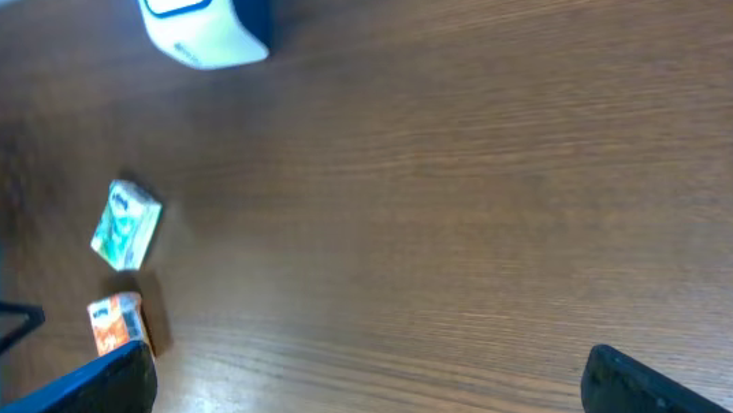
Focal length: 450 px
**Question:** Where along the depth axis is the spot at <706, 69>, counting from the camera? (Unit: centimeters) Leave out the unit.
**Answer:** 26

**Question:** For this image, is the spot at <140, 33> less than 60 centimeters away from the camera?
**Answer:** Yep.

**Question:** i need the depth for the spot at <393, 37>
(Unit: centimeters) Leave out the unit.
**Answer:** 34

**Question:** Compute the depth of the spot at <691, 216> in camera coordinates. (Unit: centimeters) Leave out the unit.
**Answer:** 26

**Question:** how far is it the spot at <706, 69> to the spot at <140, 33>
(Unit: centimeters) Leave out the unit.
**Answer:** 49

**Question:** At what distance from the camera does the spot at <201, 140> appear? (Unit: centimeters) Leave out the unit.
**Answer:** 42

